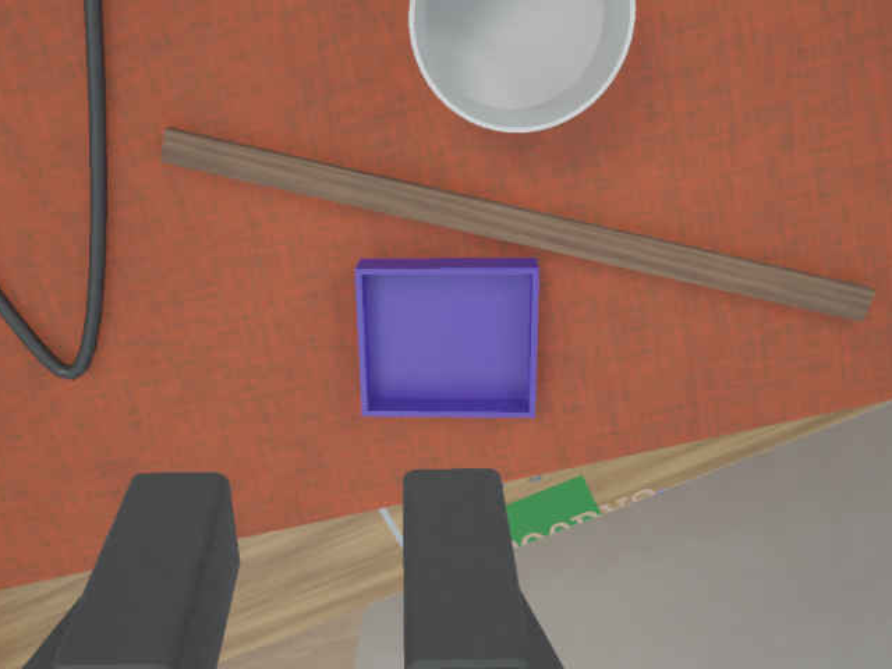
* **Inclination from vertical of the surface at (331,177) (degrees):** 90
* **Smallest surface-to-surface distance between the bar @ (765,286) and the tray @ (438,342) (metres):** 0.006
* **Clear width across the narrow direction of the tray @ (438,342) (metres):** 0.060
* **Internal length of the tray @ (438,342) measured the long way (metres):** 0.069
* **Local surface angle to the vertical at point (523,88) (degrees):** 90
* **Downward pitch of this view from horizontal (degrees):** 70
